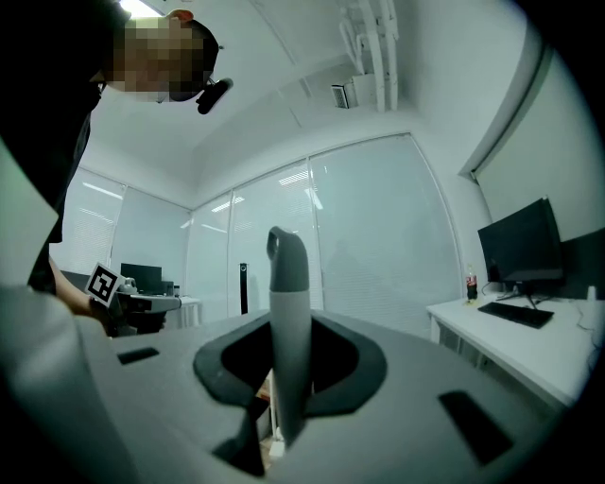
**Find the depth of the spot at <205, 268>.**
The spot at <205, 268> sits about 187.4 cm away.

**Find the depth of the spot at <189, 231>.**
The spot at <189, 231> sits about 226.6 cm away.

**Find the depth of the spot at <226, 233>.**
The spot at <226, 233> sits about 179.2 cm away.

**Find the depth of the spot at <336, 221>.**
The spot at <336, 221> sits about 122.2 cm away.

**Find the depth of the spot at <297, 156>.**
The spot at <297, 156> sits about 152.6 cm away.

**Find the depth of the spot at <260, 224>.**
The spot at <260, 224> sits about 157.5 cm away.

